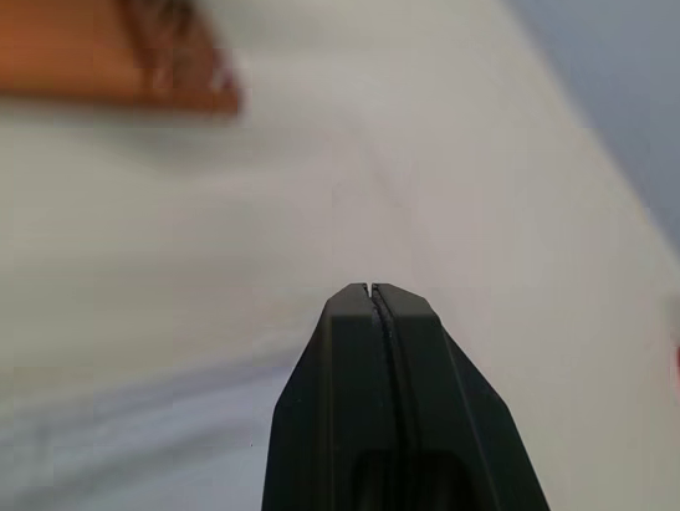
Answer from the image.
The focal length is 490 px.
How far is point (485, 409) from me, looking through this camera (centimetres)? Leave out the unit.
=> 6.5
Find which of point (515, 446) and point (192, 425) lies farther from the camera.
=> point (192, 425)
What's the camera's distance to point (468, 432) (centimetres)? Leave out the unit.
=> 6.1
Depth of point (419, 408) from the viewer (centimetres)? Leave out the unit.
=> 6.2
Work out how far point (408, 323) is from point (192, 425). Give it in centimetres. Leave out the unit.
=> 9.6
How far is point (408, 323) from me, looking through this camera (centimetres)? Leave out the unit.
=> 7.5
